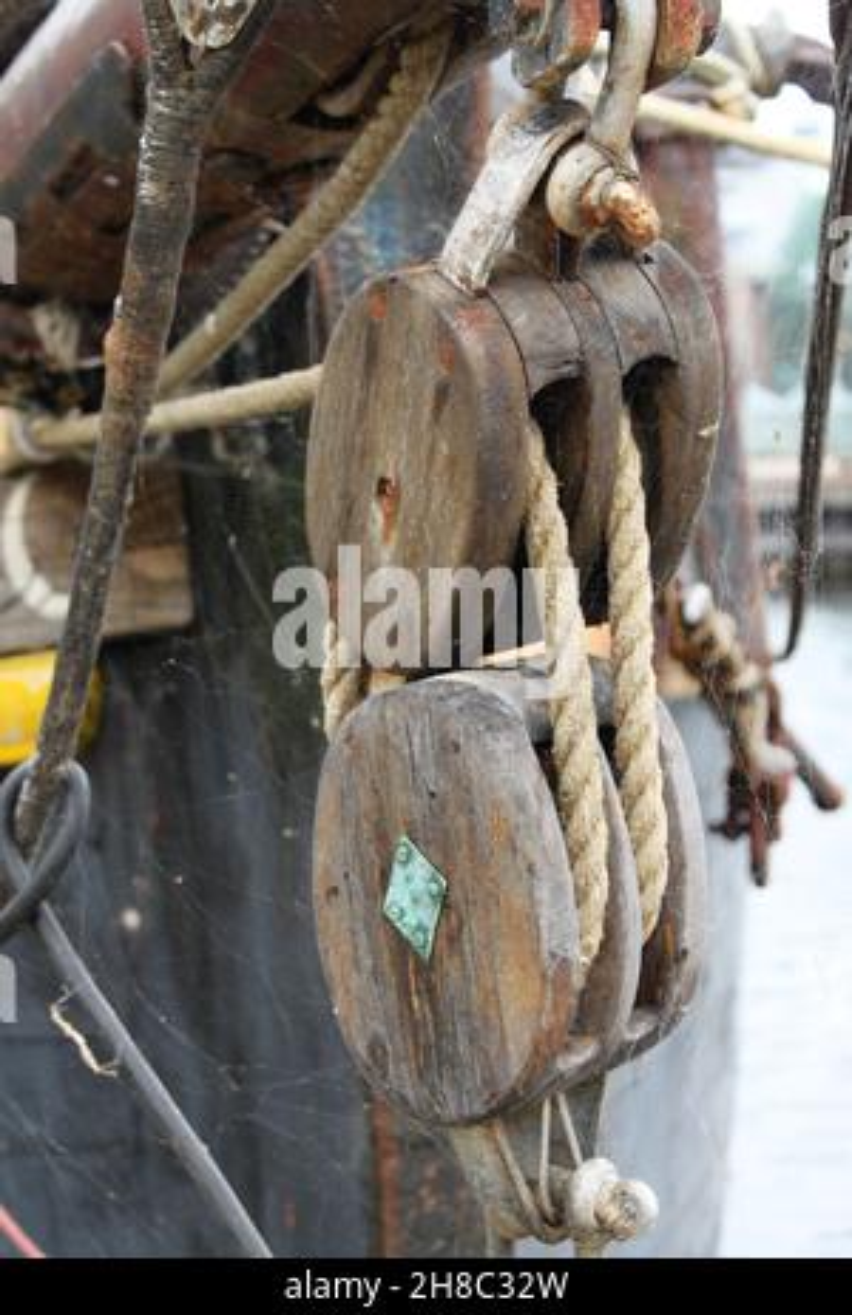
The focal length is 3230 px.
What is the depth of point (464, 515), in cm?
157.3
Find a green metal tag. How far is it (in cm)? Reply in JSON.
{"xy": [416, 898], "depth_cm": 161.0}
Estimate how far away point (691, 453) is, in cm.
164.7
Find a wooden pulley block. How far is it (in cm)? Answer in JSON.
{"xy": [487, 907], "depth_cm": 156.7}
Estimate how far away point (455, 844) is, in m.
1.579
